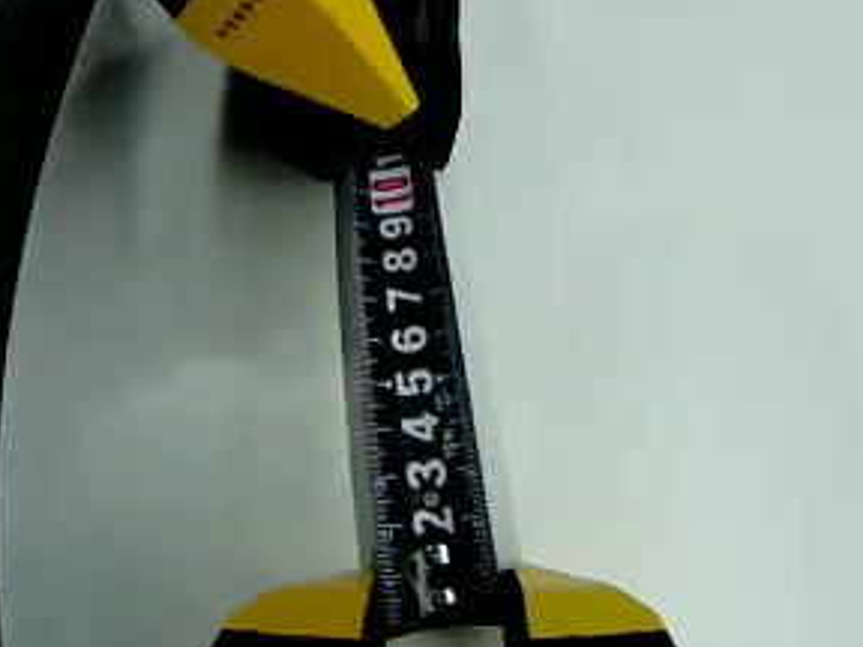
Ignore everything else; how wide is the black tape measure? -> That'd be about 2.4 cm.
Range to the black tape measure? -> Maybe 13.2 cm.
